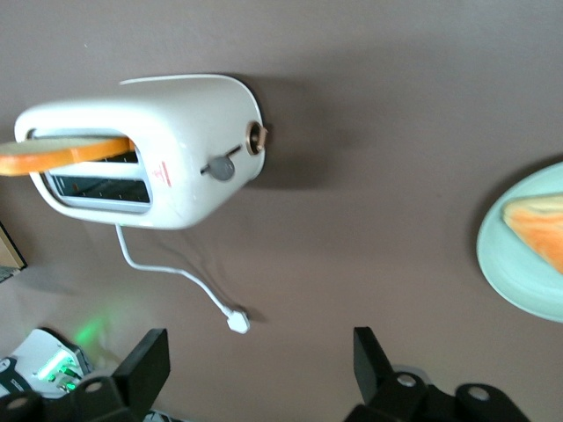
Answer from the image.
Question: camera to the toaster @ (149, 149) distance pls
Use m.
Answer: 0.289

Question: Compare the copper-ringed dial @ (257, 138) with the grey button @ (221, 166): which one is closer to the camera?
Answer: grey button

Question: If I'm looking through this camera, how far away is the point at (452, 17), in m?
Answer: 0.308

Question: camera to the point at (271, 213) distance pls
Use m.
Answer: 0.480

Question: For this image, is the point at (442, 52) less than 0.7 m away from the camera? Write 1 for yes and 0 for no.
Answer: 1

